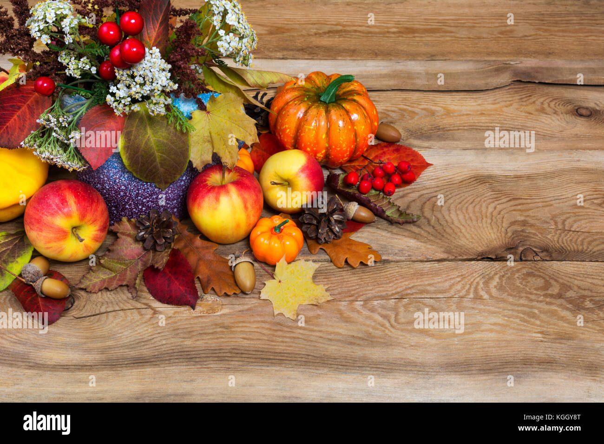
[request] Between the large orange pumpkin at pixel x=324, y=117 and the red apple at pixel x=66, y=220, what's closest to the camera?
[reply] the red apple
[request] How wide should I open the fingers to get around the acorn at pixel x=245, y=274?
[reply] 1.8 cm
[request] Do you know how wide the pine cone at pixel x=324, y=222 is?
[reply] 3.9 cm
[request] Determine the physical width of the large orange pumpkin at pixel x=324, y=117.
[reply] 10.1 cm
[request] Planning a pinch grasp on the red apple at pixel x=66, y=220: how wide is it?
[reply] 7.0 cm
[request] Longest side of the red berry cluster at pixel x=117, y=52 — how long?
[reply] 9.3 cm
